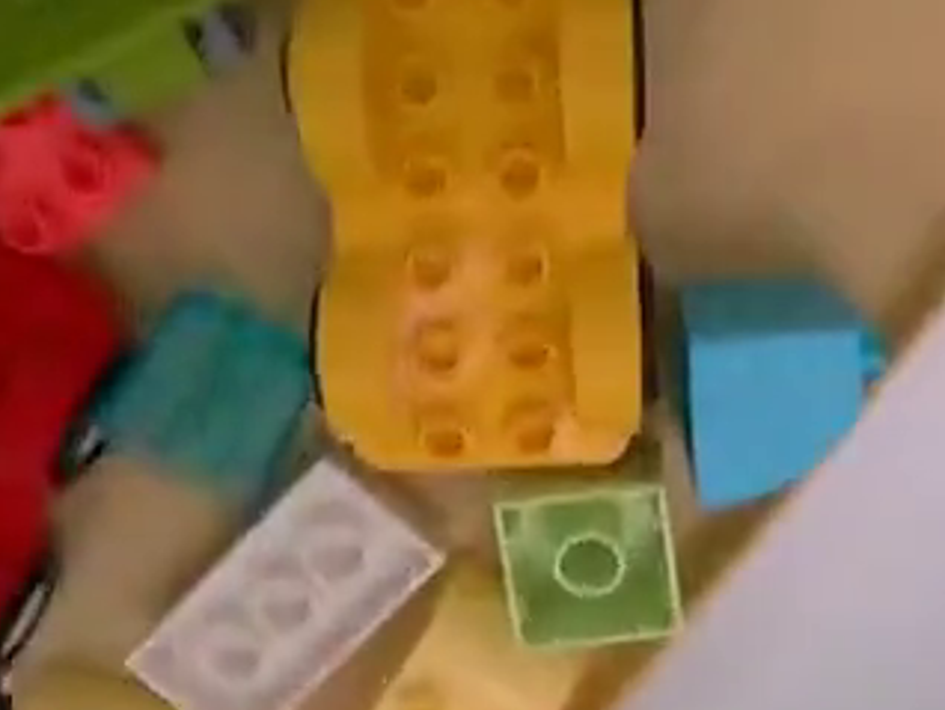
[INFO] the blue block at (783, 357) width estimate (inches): 1.2
